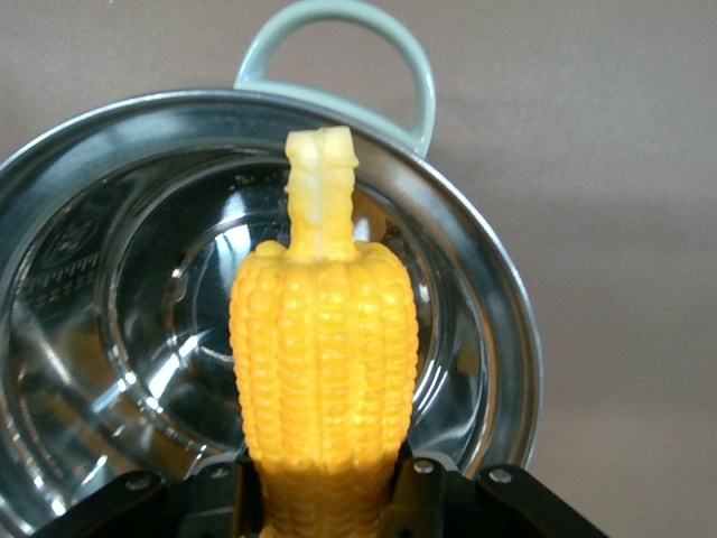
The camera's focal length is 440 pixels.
From the camera's viewpoint, the farther of point <356, 344> and point <9, 223> is point <9, 223>.
Point <53, 80> has a depth from the camera of 26.7 cm.
Point <356, 344> lies at a distance from point <100, 410> of about 18.2 cm.
The depth of point <502, 451> is 18.0 cm.
When point <100, 410> and point <22, 364> are compared by distance to the camera, the closer is point <22, 364>.
